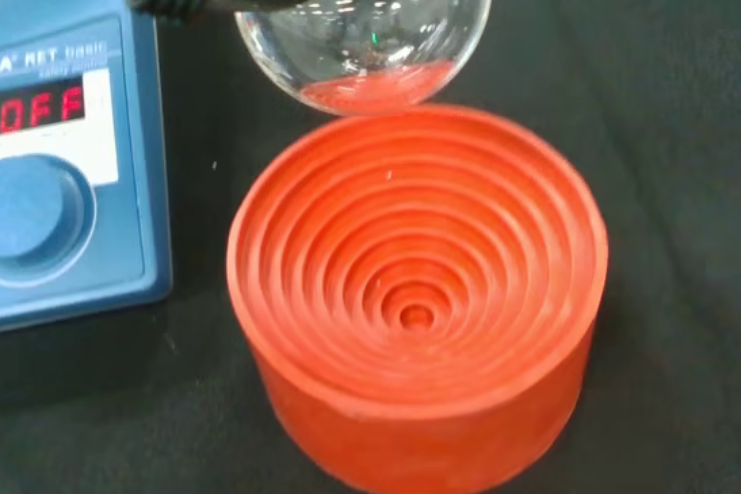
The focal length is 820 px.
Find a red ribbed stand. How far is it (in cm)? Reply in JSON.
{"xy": [417, 302], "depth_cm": 23.5}
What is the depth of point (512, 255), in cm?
22.4
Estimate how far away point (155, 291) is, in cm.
25.1
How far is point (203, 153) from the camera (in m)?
0.307
